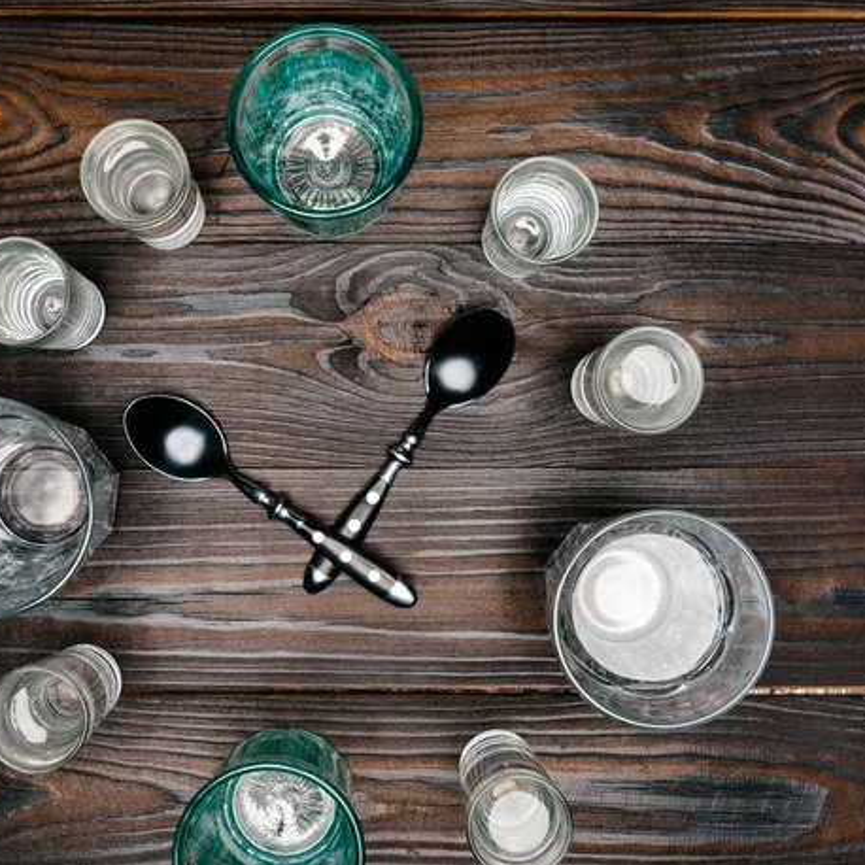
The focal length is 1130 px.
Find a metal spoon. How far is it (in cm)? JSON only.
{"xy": [206, 456], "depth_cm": 51.7}
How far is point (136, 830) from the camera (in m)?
0.535
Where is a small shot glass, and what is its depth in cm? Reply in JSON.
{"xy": [512, 807], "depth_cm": 51.4}
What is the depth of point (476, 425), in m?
0.524
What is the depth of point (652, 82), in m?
0.525
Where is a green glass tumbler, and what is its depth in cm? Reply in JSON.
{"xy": [272, 845], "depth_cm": 51.1}
